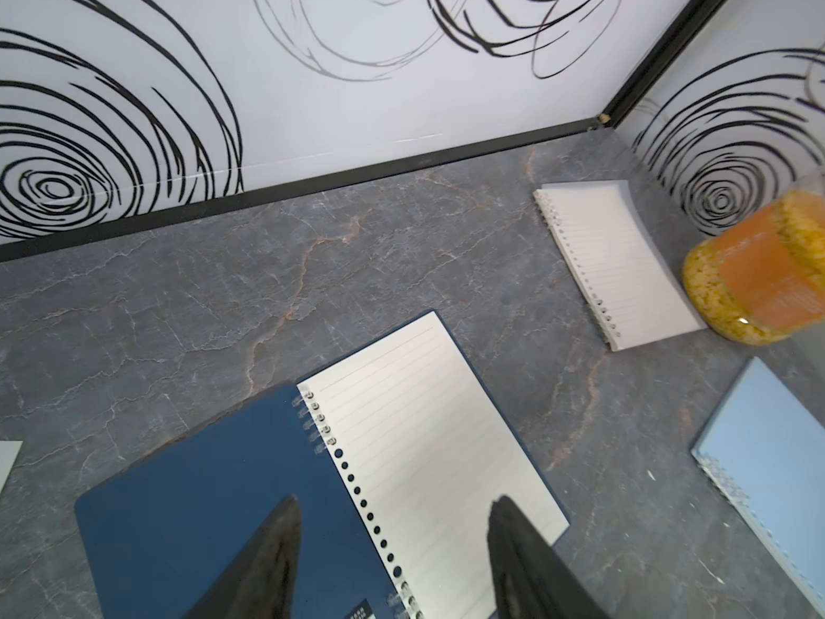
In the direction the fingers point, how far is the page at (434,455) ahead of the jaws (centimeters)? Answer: about 14.5 centimeters
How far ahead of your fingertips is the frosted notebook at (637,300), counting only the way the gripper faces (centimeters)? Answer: about 31.8 centimeters
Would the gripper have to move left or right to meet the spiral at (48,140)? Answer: left
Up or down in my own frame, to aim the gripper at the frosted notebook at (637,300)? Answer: down
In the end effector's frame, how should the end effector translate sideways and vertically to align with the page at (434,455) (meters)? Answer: 0.030 meters to the right; 0.145 meters down
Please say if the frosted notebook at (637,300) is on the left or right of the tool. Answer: right
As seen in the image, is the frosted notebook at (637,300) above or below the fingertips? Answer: above
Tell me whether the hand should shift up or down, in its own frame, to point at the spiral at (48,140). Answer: up
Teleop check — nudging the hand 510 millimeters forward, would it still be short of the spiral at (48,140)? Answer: nope
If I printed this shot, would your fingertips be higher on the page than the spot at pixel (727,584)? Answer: yep
